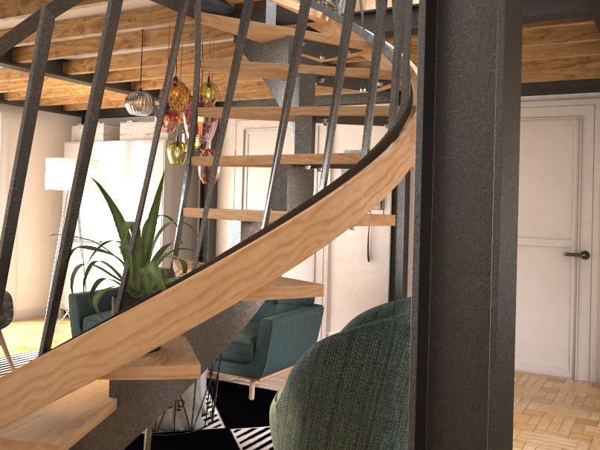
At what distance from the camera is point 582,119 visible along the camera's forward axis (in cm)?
535

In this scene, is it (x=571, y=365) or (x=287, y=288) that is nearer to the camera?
(x=287, y=288)

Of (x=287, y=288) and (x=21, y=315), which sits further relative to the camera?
(x=21, y=315)

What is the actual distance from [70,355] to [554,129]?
4685 mm

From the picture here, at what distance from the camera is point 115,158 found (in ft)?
23.5

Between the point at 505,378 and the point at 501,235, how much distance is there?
232 mm

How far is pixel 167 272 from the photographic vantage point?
2385 mm

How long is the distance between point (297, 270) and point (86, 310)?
2.15 metres

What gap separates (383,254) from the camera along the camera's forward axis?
6.27m

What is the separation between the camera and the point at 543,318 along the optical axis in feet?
18.2

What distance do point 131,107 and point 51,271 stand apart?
4174 mm

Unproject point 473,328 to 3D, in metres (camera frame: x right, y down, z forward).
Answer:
(0.28, 0.17, 1.07)

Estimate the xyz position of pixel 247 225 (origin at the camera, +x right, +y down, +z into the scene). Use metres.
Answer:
(-0.20, 0.00, 2.51)

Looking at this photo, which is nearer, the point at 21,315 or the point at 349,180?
the point at 349,180

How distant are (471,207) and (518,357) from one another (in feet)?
16.4

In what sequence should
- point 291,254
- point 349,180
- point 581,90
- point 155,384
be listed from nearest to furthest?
point 291,254, point 349,180, point 155,384, point 581,90

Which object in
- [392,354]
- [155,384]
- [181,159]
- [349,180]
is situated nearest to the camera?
[349,180]

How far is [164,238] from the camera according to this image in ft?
22.6

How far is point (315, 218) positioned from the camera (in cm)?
209

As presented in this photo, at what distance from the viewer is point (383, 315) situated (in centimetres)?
349

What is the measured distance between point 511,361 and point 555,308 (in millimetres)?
4784

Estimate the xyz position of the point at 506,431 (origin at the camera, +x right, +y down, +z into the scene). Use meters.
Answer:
(0.33, 0.33, 1.07)

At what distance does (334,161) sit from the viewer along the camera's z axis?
2517 millimetres
